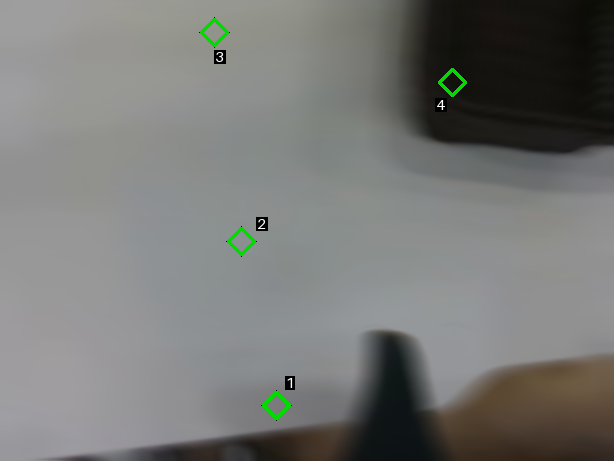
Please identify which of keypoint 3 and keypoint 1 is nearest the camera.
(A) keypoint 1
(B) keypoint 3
A

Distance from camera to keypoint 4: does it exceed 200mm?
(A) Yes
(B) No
A

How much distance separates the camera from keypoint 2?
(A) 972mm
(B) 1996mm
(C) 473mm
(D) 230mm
C

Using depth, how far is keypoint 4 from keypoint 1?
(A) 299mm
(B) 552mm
A

